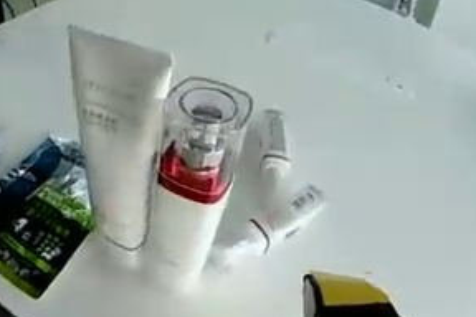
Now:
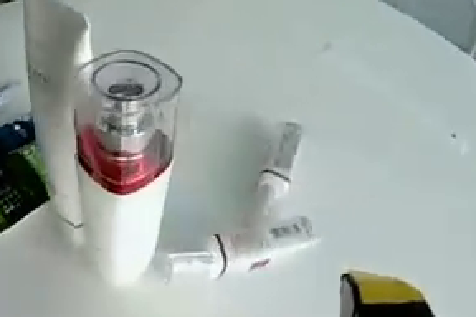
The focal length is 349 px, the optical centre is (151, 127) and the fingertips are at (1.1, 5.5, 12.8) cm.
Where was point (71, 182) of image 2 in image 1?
[137, 208]
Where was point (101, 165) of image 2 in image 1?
[190, 182]
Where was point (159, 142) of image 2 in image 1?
[228, 153]
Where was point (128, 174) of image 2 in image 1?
[217, 184]
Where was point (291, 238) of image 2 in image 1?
[308, 206]
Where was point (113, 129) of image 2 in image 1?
[195, 148]
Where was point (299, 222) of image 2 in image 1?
[310, 190]
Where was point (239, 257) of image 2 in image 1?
[276, 231]
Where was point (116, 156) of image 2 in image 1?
[200, 171]
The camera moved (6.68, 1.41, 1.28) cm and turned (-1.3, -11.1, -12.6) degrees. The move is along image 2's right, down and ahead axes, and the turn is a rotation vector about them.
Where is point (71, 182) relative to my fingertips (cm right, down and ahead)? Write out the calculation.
Same point in image 1: (137, 208)
Lens distortion: small
Without the rotation = (137, 208) rotated by (1.3, 11.1, 12.6) degrees = (188, 203)
Disparity in x = 188 - 71 = 117 px
Pixels from centre = 188 - 151 = 37 px
Depth = (focal length * move right - pixels from centre * move ahead) / disparity = (349 * 6.68 - 37 * 1.28) / 117 = (2331.32 - 47.36) / 117 = 2283.96 / 117 = 19.5 cm
Right of the camera ~ -4.6 cm
Down from the camera ~ 3.2 cm
From the fingertips = (right, down, depth) - fingertips = (-4.6, 3.2, 19.5) - (1.1, 5.5, 12.8) = (-5.7, -2.3, 6.7) cm
Is that point where the fingertips would close? no
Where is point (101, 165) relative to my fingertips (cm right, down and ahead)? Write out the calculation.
Same point in image 1: (190, 182)
Lens distortion: small
Without the rotation = (190, 182) rotated by (1.3, 11.1, 12.6) degrees = (247, 191)
Disparity in x = 247 - 101 = 146 px
Pixels from centre = 247 - 151 = 96 px
Depth = (focal length * move right - pixels from centre * move ahead) / disparity = (349 * 6.68 - 96 * 1.28) / 146 = (2331.32 - 122.88) / 146 = 2208.44 / 146 = 15.1 cm
Right of the camera = (x - centre x) * depth / focal length = (101 - 151) * 15.1 / 349 = -2.2 cm
Down from the camera = (y - centre y) * depth / focal length = (165 - 127) * 15.1 / 349 = 1.6 cm
From the fingertips = (right, down, depth) - fingertips = (-2.2, 1.6, 15.1) - (1.1, 5.5, 12.8) = (-3.3, -3.9, 2.3) cm
Is that point where the fingertips would close? no
